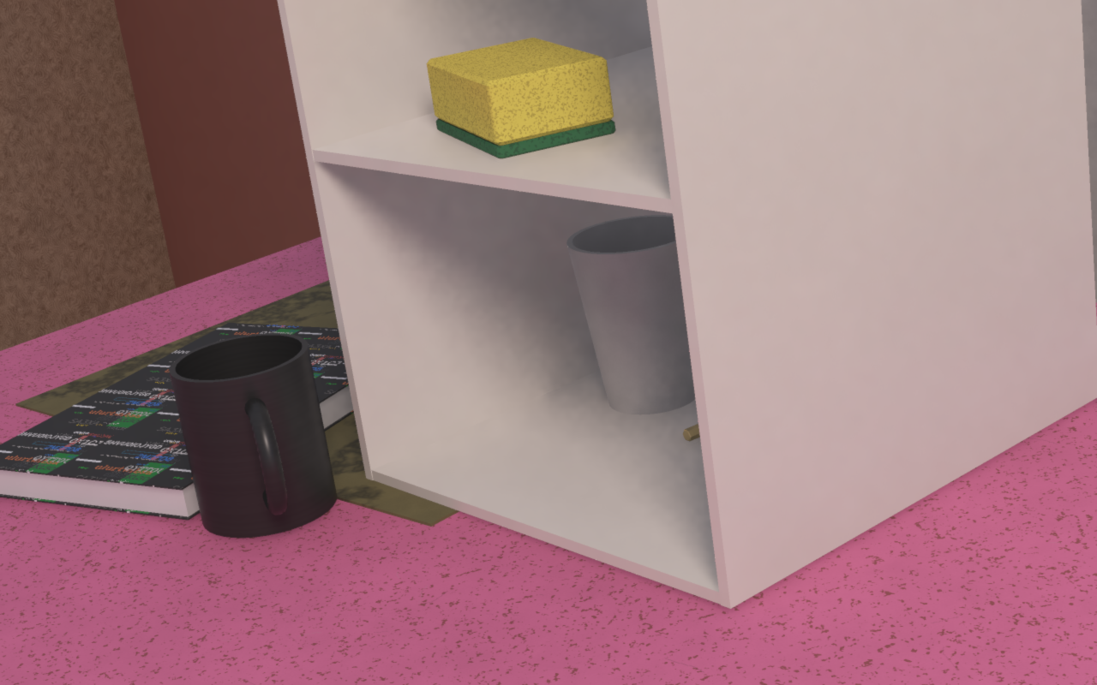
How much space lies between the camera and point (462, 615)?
0.828m

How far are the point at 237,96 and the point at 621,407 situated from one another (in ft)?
6.188

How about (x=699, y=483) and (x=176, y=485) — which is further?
(x=176, y=485)

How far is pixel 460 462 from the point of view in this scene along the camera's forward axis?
97.9 centimetres

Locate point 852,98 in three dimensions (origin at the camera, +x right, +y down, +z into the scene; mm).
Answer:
(130, -104, 795)

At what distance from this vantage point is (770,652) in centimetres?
75.7

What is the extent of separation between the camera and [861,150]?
805mm

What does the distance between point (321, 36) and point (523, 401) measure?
9.61 inches

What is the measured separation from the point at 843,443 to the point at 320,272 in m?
0.653

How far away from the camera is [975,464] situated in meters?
0.896

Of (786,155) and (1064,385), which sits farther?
(1064,385)

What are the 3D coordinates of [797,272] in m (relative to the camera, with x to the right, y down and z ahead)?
(0.105, -0.030, 0.790)

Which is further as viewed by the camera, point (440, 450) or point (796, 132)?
point (440, 450)

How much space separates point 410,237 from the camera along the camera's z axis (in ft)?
3.215

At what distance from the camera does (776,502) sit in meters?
0.804

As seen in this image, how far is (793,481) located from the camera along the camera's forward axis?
2.654ft

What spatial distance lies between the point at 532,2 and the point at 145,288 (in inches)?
85.01
